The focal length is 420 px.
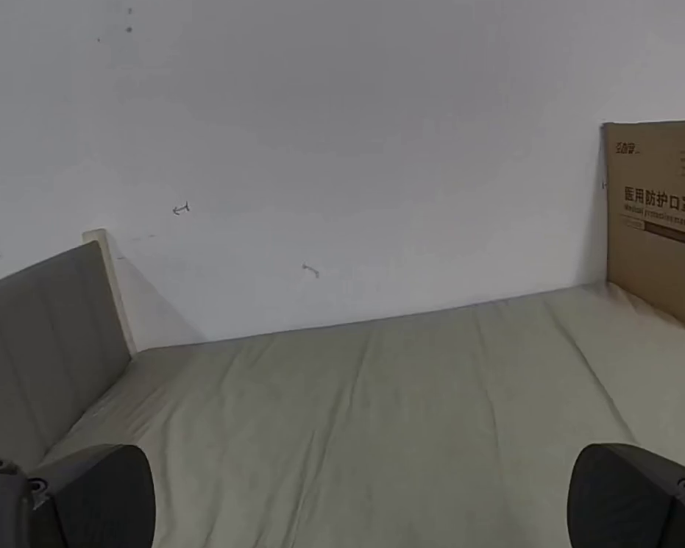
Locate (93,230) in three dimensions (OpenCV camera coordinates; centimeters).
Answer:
(-73.6, -12.3, 109.9)

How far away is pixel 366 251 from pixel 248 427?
587mm

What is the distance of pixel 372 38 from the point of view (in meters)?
0.988

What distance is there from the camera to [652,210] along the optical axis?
0.901 metres

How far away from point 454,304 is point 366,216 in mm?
368

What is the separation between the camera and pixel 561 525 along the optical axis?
41.1cm

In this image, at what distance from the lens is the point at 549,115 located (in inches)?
41.30

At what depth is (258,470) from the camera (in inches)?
24.29

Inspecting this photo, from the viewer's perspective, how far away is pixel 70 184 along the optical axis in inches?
41.82

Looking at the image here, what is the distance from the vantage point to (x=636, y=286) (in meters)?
1.019

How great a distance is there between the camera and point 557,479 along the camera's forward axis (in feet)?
1.594

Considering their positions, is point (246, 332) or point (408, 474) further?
point (246, 332)

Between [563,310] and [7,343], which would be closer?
[7,343]

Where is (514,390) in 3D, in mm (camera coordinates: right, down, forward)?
(320, 220, 722)

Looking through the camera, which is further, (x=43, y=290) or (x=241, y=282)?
(x=241, y=282)

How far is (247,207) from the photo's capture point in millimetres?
1102

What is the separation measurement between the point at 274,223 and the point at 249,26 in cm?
54.1

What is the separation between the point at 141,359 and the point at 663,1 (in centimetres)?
201.2

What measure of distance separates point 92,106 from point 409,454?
1187 mm

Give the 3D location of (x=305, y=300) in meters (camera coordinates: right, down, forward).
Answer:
(-0.104, 0.075, 1.174)

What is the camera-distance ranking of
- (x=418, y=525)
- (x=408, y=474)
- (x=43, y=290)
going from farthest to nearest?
(x=43, y=290) → (x=408, y=474) → (x=418, y=525)

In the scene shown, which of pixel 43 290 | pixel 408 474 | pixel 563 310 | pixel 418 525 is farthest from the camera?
pixel 563 310

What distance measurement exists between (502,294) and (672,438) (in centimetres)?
73.6
